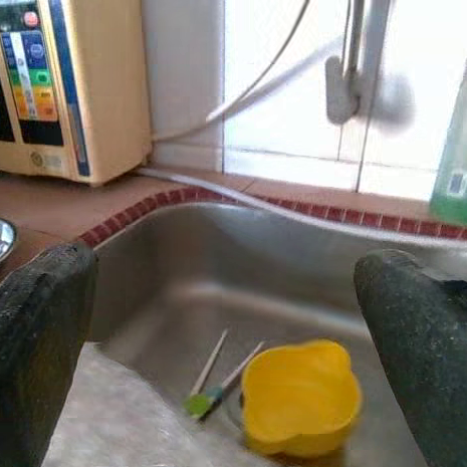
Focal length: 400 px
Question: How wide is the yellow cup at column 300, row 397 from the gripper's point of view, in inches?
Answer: about 4.4 inches

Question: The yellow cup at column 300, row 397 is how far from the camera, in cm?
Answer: about 40.8 centimetres

